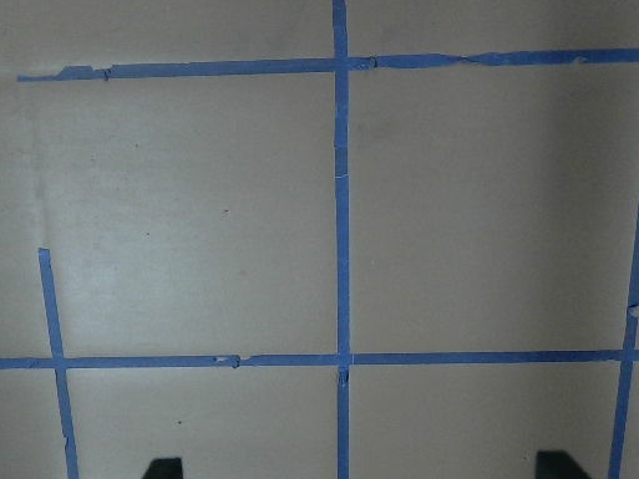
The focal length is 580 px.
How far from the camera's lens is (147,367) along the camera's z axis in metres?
0.495

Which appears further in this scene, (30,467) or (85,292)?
(30,467)

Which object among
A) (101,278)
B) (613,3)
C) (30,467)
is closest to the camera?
(613,3)

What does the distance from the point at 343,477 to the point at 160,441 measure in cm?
16.8

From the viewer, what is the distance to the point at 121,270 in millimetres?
478

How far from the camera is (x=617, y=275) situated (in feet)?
1.548

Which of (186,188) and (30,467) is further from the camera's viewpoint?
(30,467)

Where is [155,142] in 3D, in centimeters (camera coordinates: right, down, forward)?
(-13.0, -7.7, 45.6)

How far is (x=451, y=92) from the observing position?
1.458 ft

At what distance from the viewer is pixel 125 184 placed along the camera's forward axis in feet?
1.520

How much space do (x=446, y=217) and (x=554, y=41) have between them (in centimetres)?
15.3

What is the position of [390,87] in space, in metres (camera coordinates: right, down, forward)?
(0.054, -0.116, 0.445)

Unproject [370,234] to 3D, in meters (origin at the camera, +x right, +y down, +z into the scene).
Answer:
(0.041, -0.004, 0.469)

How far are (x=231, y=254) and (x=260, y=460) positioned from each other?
192mm

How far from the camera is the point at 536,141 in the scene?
1.479 ft

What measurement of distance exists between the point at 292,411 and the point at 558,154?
0.307 metres

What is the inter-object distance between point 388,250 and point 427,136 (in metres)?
0.096

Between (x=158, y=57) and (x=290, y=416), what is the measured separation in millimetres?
316

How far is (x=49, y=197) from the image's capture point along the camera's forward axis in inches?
18.35

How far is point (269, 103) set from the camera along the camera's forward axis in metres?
0.449

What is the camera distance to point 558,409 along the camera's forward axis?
0.497m

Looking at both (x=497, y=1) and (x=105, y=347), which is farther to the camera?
(x=105, y=347)

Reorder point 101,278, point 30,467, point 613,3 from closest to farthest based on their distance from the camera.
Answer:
point 613,3 → point 101,278 → point 30,467
